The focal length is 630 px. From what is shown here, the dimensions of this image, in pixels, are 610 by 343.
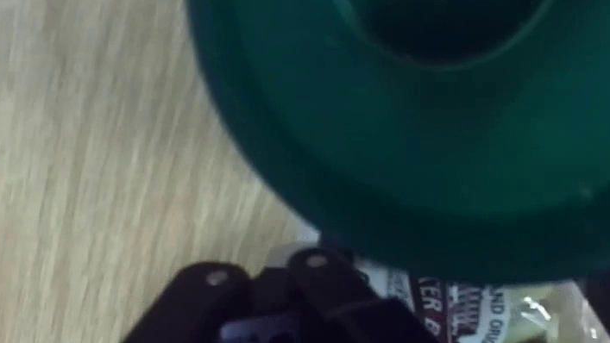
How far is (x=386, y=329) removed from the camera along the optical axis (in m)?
0.095

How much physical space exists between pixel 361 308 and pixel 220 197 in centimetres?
7.7

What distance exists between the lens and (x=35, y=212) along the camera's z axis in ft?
0.585

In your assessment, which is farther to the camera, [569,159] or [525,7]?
[525,7]

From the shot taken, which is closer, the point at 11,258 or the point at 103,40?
the point at 103,40

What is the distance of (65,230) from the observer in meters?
0.180

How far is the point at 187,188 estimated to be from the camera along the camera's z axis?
0.170 meters

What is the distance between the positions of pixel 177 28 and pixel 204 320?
77 mm

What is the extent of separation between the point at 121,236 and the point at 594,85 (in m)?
0.127

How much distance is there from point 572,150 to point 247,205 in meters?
0.091

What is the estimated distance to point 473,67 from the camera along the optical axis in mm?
138

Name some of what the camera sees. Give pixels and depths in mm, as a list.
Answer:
- bag (489,320): 158 mm

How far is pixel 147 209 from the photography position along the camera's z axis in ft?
0.571

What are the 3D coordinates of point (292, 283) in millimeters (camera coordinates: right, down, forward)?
(-2, 21, 121)

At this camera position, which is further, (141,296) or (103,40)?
(141,296)

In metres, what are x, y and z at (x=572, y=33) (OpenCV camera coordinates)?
(0.053, -0.027, 0.120)

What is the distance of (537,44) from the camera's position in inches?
5.05

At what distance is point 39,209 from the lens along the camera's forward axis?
0.178 meters
